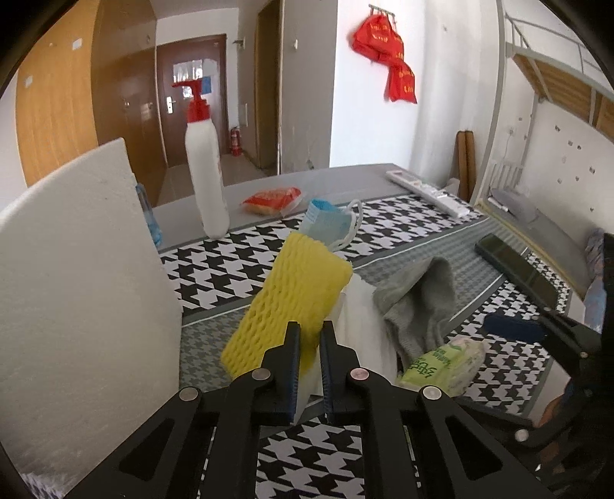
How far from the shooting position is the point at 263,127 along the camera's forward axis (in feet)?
7.498

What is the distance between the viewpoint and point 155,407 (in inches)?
3.89

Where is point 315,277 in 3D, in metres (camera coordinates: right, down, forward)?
(0.003, 0.006, 0.129)

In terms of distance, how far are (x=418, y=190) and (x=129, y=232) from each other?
0.443 m

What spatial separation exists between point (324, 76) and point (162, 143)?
9.328ft

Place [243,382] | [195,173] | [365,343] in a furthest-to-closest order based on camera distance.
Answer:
1. [195,173]
2. [365,343]
3. [243,382]

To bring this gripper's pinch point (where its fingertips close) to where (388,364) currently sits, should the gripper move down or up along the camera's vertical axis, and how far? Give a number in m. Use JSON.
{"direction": "down", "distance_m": 0.037}

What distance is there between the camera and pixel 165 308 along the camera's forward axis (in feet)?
0.509

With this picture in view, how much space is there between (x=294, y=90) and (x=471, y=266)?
172.0 centimetres

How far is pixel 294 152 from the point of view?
1.699 m

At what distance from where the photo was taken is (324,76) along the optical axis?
101.9 cm

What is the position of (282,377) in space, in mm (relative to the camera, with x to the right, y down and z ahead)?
(-10, 40, 80)

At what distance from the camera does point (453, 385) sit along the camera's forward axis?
12.0cm

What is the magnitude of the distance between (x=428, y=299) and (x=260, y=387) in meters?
0.155

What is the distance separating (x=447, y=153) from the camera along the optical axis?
1.686 metres

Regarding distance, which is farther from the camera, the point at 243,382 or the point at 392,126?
the point at 392,126

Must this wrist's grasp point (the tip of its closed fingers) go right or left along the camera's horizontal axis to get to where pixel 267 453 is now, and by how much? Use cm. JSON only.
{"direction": "left", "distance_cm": 2.6}

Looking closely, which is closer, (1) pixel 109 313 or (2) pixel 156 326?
(1) pixel 109 313

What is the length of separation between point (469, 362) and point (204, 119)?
1.082 feet

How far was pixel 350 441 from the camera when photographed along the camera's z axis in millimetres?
123

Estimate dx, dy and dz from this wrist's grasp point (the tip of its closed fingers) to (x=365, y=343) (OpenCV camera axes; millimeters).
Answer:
(42, 22, 36)

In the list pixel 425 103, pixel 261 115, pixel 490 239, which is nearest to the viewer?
pixel 490 239

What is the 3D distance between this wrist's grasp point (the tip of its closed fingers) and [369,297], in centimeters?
8.7

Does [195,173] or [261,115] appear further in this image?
[261,115]

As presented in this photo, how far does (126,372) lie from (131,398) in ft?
0.044

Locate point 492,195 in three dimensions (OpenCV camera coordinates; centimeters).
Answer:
(118.3, -46.3, 112.8)

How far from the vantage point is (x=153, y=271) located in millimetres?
144
